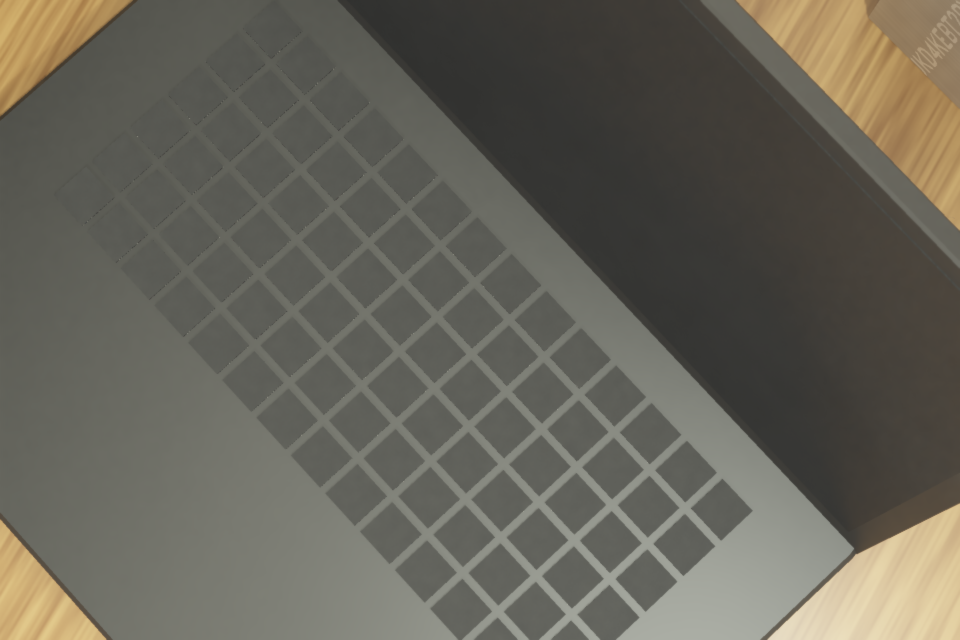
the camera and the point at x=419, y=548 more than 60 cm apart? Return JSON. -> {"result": true}
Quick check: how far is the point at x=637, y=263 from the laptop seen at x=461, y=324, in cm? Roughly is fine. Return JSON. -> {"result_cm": 7}
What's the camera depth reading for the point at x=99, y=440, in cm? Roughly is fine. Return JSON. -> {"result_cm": 74}
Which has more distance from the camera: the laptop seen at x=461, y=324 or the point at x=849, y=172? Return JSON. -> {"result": "laptop seen at x=461, y=324"}
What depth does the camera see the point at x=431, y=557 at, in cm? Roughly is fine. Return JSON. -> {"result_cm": 73}
